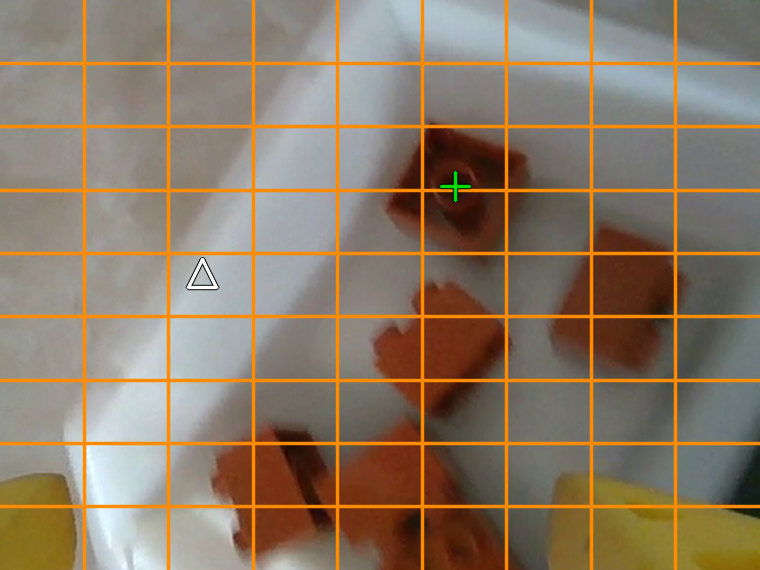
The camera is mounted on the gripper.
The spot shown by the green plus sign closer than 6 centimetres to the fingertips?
no

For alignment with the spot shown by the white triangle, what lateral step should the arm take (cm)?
About 2.5 centimetres left, I think.

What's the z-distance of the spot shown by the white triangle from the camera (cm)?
Estimated at 17.0 centimetres.

